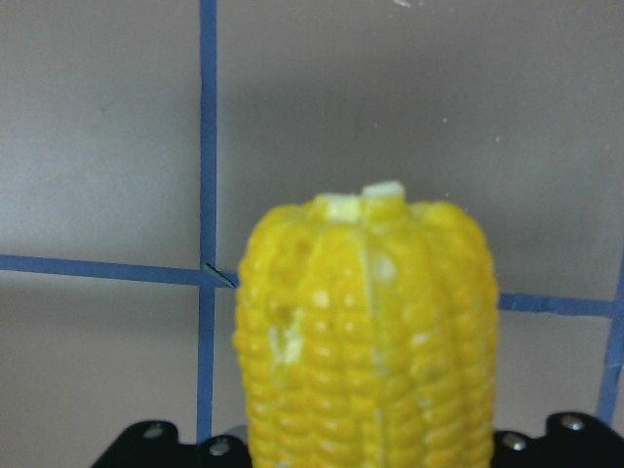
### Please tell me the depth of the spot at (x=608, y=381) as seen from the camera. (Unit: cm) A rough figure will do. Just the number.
26

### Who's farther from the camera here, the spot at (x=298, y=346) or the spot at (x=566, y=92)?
spot at (x=566, y=92)

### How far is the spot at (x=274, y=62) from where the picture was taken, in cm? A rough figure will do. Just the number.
25

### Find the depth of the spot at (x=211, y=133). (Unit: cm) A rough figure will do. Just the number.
26

